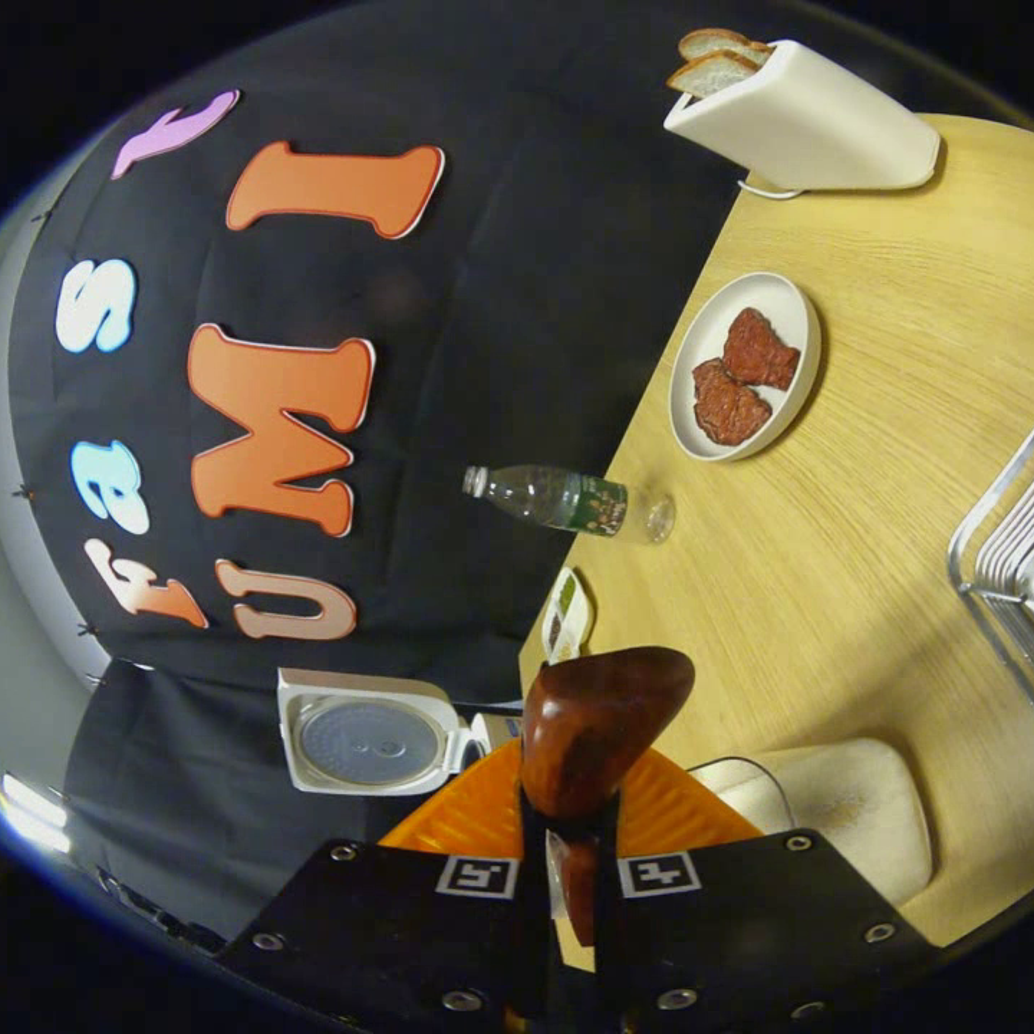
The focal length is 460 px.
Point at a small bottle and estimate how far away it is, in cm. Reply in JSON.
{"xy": [555, 497], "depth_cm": 44.1}
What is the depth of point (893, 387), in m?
0.234
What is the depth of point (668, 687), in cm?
8.5
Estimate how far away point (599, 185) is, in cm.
43.5
